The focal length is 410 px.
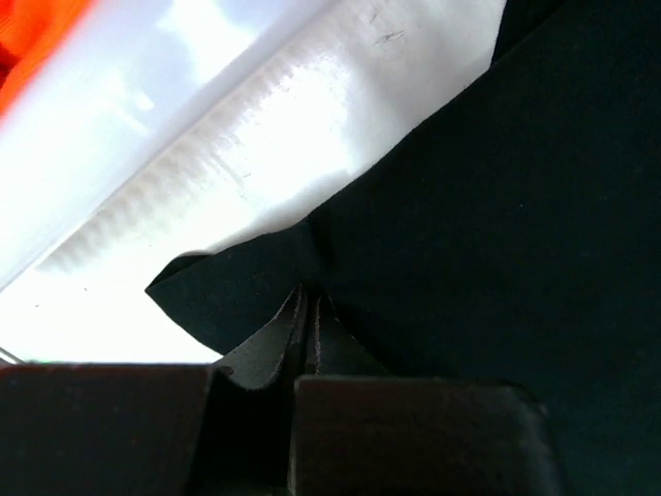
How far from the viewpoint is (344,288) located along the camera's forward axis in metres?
0.169

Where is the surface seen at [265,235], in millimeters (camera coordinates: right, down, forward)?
(-26, -6, 168)

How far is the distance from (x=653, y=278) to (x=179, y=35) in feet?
0.610

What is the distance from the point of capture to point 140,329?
214 millimetres

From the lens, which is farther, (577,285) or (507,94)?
(577,285)

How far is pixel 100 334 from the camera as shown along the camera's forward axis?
22.1 cm

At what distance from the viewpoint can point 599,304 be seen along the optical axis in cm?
15.3

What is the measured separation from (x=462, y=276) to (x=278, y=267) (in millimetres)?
75

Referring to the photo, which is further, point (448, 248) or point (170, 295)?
point (170, 295)

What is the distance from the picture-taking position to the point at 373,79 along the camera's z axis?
134 millimetres

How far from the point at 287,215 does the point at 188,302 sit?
0.069 metres

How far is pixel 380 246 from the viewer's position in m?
0.158

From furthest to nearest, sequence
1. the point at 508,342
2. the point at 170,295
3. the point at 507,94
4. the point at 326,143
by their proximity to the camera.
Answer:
1. the point at 170,295
2. the point at 508,342
3. the point at 326,143
4. the point at 507,94

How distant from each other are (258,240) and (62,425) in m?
0.140

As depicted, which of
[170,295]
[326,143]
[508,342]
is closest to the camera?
[326,143]

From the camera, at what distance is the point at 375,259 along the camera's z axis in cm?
16.1

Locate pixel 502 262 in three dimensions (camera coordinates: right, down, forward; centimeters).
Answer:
(6.5, 0.5, 15.2)

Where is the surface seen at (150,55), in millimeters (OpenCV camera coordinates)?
(-61, -67, 137)

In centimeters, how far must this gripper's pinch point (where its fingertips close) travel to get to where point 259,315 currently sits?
4.5

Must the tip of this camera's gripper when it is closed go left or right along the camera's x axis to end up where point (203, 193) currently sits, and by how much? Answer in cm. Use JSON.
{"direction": "left", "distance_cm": 4.5}

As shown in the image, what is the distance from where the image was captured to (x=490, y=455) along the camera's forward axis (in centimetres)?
2.9

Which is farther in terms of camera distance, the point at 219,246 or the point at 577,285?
the point at 219,246

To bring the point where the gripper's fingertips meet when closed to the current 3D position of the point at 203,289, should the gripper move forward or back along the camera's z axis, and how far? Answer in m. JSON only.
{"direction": "forward", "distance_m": 0.037}

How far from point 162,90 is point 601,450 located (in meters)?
0.247

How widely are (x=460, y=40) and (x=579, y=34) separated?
1.30 inches

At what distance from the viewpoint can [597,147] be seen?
12.7 cm

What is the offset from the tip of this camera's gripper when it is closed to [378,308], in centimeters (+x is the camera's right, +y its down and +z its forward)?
(2.7, 0.7, 2.2)
